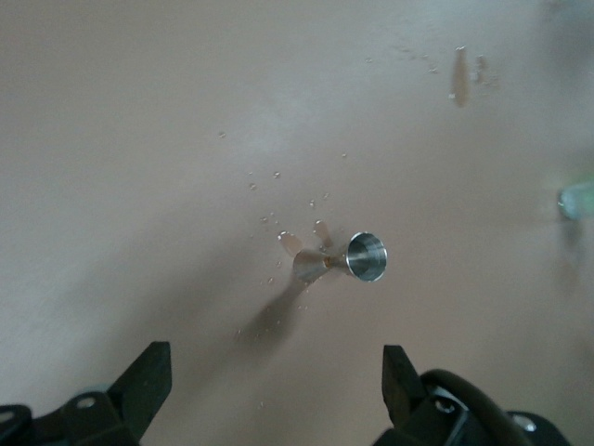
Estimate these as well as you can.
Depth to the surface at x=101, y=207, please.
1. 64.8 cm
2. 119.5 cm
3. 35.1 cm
3
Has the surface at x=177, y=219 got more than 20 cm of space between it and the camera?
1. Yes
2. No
1
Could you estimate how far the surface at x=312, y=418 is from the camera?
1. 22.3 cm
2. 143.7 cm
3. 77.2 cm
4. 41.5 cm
4
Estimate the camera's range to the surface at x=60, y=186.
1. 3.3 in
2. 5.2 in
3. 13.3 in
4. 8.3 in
3
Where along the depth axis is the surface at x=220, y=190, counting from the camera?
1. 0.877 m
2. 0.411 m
2
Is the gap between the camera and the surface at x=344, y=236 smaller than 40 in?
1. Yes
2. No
1
